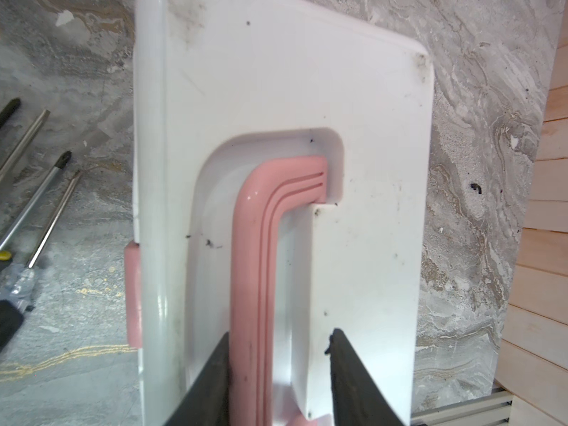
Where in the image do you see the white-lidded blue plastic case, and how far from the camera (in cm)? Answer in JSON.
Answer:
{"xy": [380, 147], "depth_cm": 11.1}

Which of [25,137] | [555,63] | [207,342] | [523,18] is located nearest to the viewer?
[207,342]

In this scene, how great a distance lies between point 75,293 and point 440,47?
1.474 ft

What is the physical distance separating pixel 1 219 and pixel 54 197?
0.033 m

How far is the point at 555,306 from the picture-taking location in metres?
0.411

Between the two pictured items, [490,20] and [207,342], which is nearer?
[207,342]

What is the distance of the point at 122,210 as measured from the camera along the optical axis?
0.184 meters

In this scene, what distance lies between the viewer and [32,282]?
16.0 centimetres

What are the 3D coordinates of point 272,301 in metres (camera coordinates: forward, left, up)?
(0.079, 0.004, -0.027)

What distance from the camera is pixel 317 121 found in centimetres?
9.7

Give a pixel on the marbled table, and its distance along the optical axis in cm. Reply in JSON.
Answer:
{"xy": [472, 110], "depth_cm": 33.0}

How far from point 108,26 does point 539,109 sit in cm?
58.8

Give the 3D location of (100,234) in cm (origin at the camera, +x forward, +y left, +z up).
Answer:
(18.0, 14.1, -1.5)

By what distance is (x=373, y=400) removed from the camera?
0.063 metres

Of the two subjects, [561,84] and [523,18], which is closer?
[523,18]

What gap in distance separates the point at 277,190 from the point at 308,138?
3.0 cm

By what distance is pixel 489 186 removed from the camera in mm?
361

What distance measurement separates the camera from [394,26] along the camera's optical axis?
0.877 feet

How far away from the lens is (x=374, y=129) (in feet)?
0.358
